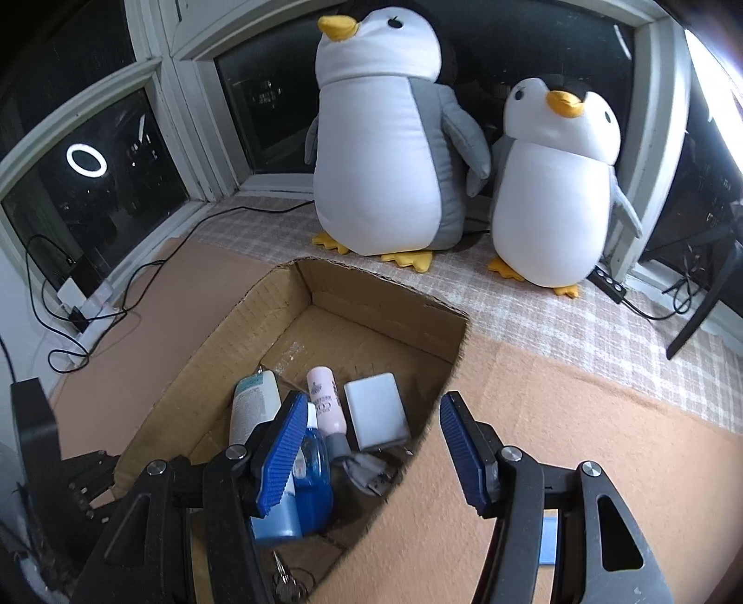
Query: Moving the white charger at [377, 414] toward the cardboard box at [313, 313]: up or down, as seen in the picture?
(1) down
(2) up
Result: (2)
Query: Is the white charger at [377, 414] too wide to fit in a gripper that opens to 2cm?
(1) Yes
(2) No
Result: (1)
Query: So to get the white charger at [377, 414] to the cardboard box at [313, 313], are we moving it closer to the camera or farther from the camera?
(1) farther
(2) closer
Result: (1)
